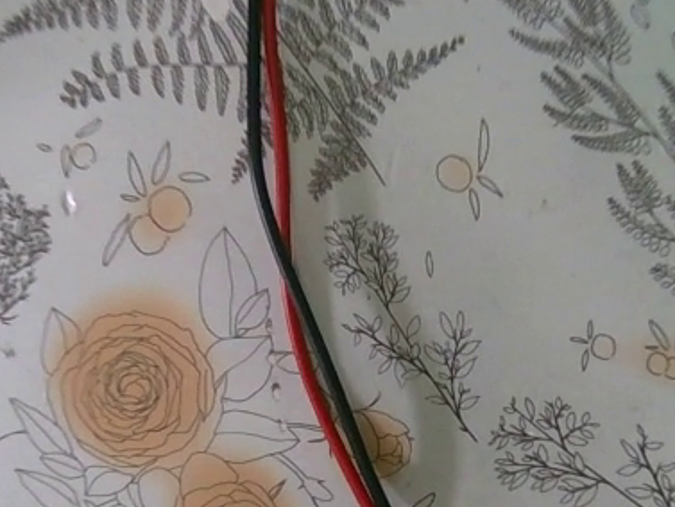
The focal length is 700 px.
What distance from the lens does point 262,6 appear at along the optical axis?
0.538 feet

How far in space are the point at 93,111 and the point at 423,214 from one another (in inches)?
3.20

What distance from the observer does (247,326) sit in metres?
0.16

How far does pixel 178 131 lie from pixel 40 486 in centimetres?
9.2

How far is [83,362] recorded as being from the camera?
163 mm

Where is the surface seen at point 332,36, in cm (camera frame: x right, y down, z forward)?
(-0.2, -5.0, 16.5)

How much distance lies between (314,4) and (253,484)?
113 millimetres

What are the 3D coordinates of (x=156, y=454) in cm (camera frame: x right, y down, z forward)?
(-4.3, 4.8, 16.2)

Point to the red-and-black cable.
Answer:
[267,81]

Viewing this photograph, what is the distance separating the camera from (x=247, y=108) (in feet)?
0.54

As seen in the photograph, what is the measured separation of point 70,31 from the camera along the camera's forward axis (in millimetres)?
165

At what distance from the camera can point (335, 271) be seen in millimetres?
164

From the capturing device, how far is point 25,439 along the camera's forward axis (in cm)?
16.2

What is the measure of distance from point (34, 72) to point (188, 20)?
39 millimetres

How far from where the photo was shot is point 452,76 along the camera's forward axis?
0.17 meters
